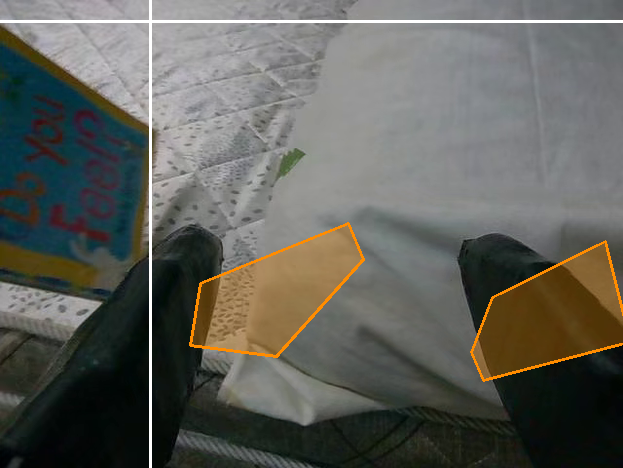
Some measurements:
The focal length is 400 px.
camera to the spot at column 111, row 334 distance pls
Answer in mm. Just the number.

59

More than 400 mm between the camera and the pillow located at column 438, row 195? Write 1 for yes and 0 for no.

0

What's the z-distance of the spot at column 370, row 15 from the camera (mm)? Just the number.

397

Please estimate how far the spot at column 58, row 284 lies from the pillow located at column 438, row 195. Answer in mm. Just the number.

261

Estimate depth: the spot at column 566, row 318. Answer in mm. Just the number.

64

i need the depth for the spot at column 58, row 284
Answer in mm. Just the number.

279

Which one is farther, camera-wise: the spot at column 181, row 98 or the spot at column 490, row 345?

spot at column 181, row 98

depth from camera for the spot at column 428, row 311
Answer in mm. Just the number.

193

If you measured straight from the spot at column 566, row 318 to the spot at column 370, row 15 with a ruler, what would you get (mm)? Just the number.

405

